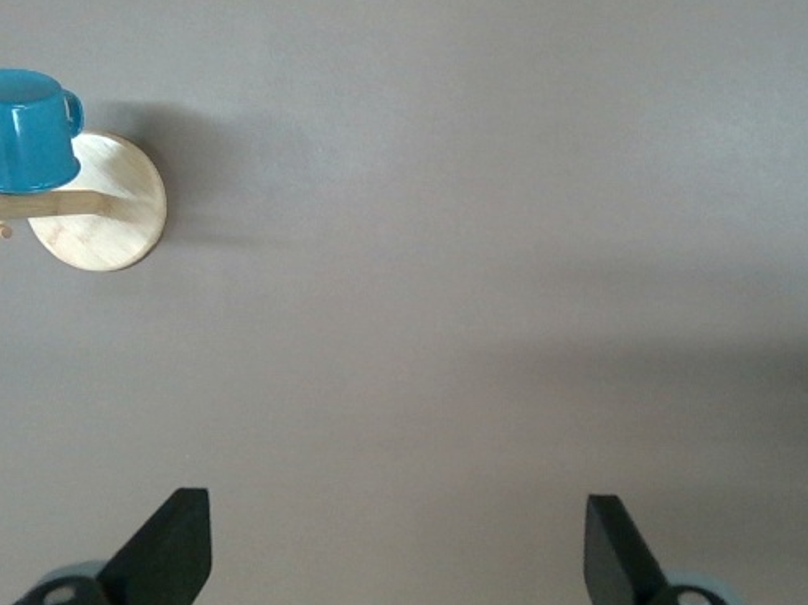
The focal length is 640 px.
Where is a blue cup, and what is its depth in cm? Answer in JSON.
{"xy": [22, 121], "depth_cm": 44.2}
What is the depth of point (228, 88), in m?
0.588
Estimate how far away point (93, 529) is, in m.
0.660
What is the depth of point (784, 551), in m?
0.663
